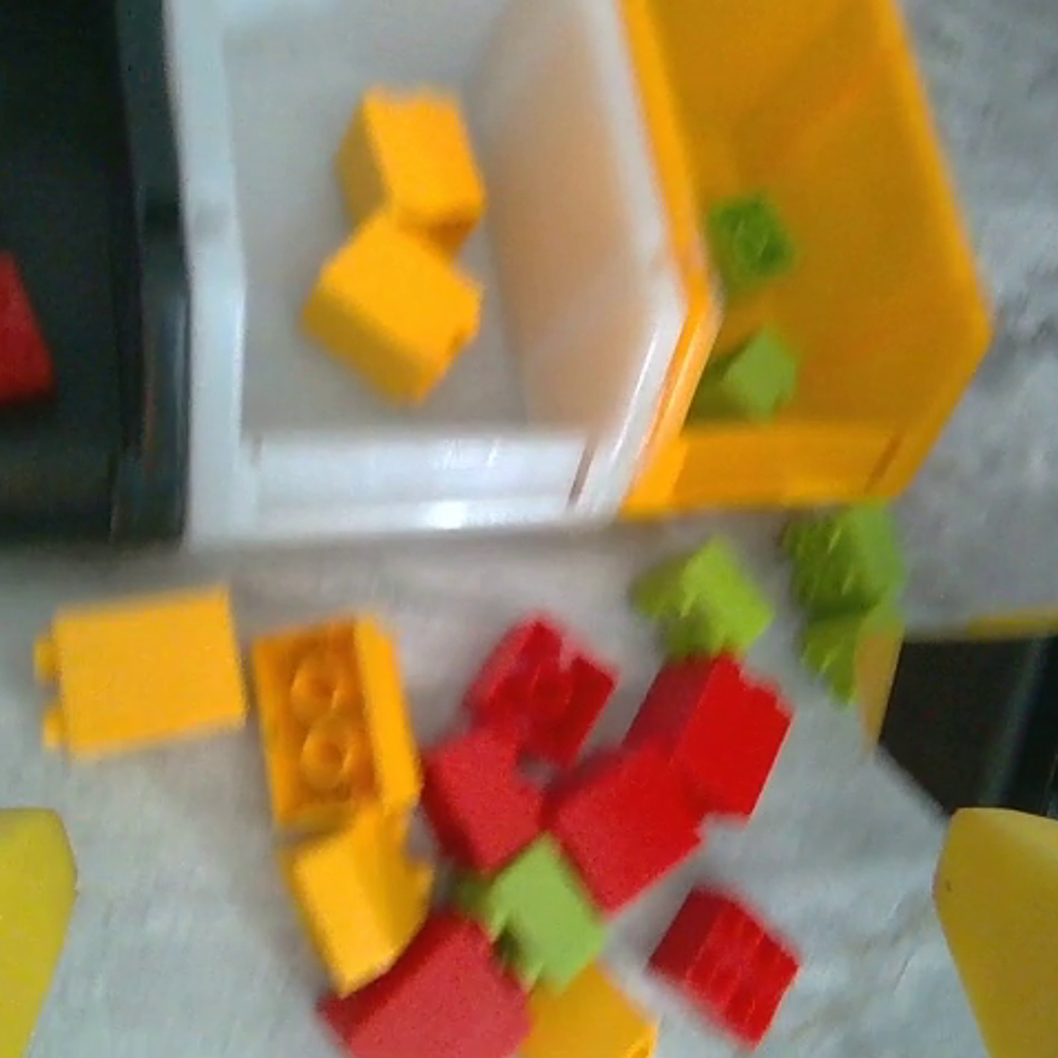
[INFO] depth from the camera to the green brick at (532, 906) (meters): 0.218
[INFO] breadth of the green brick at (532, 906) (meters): 0.026
